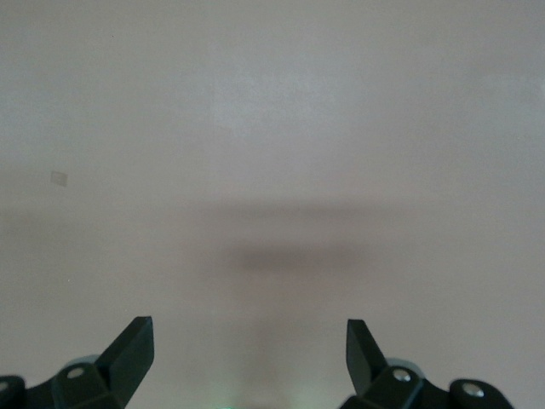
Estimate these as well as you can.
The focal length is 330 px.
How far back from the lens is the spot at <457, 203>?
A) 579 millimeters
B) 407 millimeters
A)

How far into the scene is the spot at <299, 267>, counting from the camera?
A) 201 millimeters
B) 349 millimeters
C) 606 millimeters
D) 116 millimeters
C)

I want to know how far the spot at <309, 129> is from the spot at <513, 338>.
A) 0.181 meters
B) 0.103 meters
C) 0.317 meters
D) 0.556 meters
D)

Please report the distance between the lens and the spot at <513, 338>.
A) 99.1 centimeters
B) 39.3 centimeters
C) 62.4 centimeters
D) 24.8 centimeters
C)

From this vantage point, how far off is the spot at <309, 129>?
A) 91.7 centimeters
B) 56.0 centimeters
B)

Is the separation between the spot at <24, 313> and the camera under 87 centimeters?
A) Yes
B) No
A)

